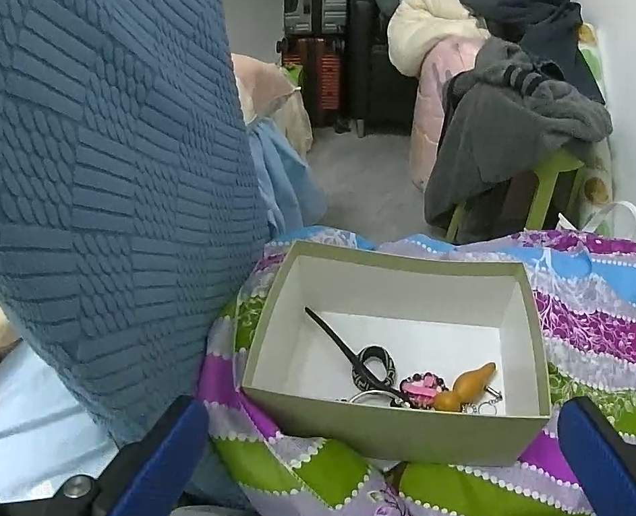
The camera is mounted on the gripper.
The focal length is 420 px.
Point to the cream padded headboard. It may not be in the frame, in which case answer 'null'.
null
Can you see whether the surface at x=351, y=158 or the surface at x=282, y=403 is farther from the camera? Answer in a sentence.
The surface at x=351, y=158 is further.
